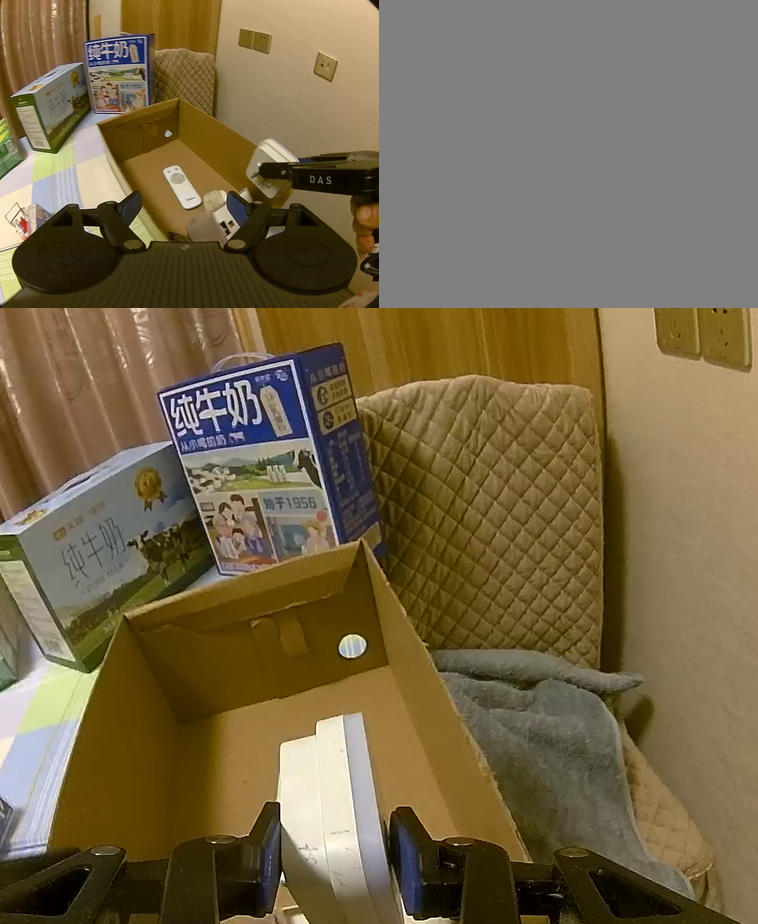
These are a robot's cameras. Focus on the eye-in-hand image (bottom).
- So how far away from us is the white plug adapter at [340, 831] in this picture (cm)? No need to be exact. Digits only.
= 11
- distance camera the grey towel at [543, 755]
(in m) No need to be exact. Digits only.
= 0.67
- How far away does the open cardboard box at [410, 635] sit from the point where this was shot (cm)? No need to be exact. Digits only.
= 32
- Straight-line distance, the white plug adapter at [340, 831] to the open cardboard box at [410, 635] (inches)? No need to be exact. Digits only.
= 8
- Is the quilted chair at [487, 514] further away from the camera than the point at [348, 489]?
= yes
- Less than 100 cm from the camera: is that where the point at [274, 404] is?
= yes
